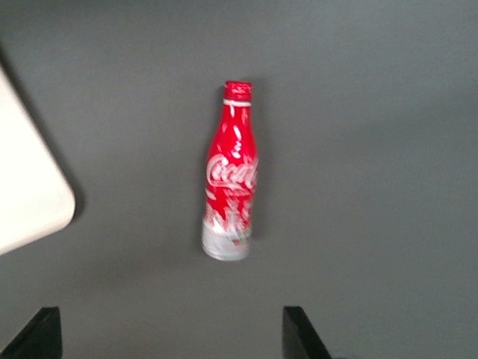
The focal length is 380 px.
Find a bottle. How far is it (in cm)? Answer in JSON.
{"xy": [233, 157], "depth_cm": 37.3}
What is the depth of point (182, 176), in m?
0.43
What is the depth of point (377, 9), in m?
0.36
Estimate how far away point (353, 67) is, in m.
0.38
